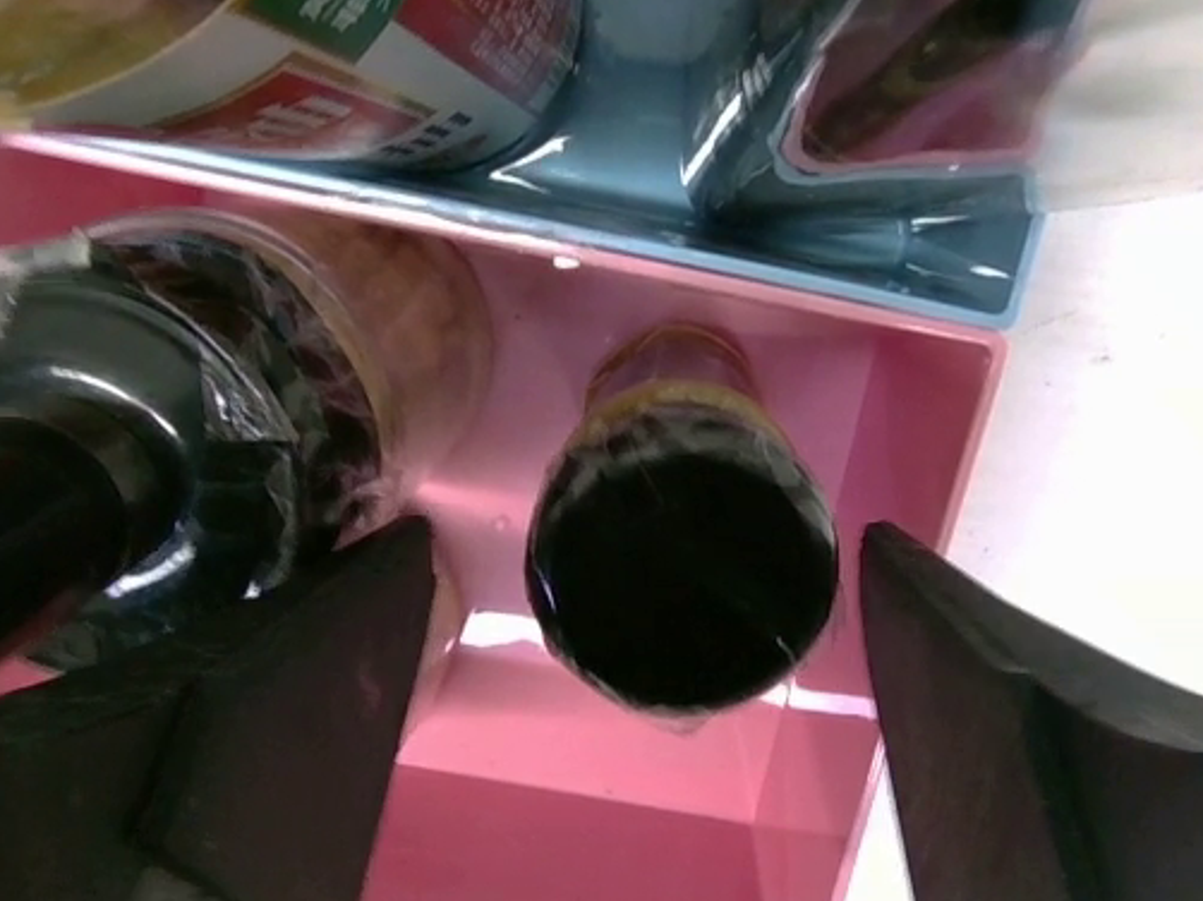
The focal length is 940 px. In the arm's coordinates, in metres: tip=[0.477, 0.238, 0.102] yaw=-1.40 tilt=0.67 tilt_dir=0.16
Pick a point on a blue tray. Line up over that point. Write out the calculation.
Blue tray: at (897, 248)
Going straight down, the gripper lands at: (640, 540)
Offset right in the image ~ 0.050 m
Offset up in the image ~ 0.044 m
Image right, in the arm's axes = (cos(yaw), sin(yaw)) = (cos(-1.40), sin(-1.40)) = (0.170, -0.985)
Image up, in the arm's axes = (-sin(yaw), cos(yaw)) = (0.985, 0.170)
Move = offset right * image right + offset up * image up = 0.050 * (0.170, -0.985) + 0.044 * (0.985, 0.170) = (0.052, -0.042) m
New position = tip + move = (0.477, 0.238) + (0.052, -0.042) = (0.529, 0.196) m
Distance to move = sqrt(0.052**2 + (-0.042)**2) = 0.067 m
Lined up before the move (within 0.02 m)? 0.067 >= 0.02, so no
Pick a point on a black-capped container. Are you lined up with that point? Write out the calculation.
Black-capped container: at (106, 451)
Going straight down, the gripper lands at: (640, 540)
Offset right in the image ~ -0.055 m
Offset up in the image ~ 0.026 m
Image right, in the arm's axes = (cos(yaw), sin(yaw)) = (cos(-1.40), sin(-1.40)) = (0.170, -0.985)
Image up, in the arm's axes = (-sin(yaw), cos(yaw)) = (0.985, 0.170)
Move = offset right * image right + offset up * image up = -0.055 * (0.170, -0.985) + 0.026 * (0.985, 0.170) = (0.016, 0.059) m
New position = tip + move = (0.477, 0.238) + (0.016, 0.059) = (0.493, 0.297) m
Distance to move = sqrt(0.016**2 + 0.059**2) = 0.061 m
Lined up (within 0.02 m)? 0.061 >= 0.02, so no
